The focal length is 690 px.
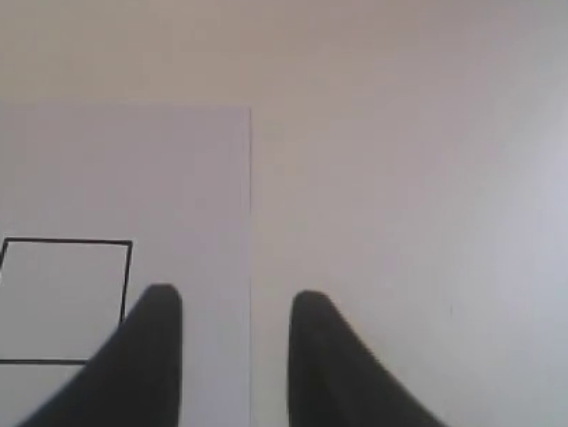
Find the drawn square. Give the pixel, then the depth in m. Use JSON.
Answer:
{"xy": [58, 299], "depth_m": 0.443}

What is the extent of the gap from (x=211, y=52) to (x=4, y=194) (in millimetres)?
207

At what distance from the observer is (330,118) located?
0.55 metres

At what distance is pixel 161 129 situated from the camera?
526mm

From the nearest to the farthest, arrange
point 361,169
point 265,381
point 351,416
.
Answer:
point 351,416 → point 265,381 → point 361,169

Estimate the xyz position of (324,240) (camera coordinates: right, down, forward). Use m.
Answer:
(0.028, 0.019, 0.482)

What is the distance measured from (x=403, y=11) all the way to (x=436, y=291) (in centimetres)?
27.8

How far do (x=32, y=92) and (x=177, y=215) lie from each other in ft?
0.56

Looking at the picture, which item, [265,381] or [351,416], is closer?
[351,416]

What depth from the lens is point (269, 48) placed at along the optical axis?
0.58 metres

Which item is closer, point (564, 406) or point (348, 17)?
point (564, 406)

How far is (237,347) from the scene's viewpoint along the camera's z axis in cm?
43.6

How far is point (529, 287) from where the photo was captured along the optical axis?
1.559 feet

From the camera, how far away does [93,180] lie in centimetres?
49.6

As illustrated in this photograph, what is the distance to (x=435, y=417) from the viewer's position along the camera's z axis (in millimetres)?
75

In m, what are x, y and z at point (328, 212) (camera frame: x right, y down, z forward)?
(0.032, -0.001, 0.496)

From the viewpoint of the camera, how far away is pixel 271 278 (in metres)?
0.46

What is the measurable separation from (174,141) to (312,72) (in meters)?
0.13
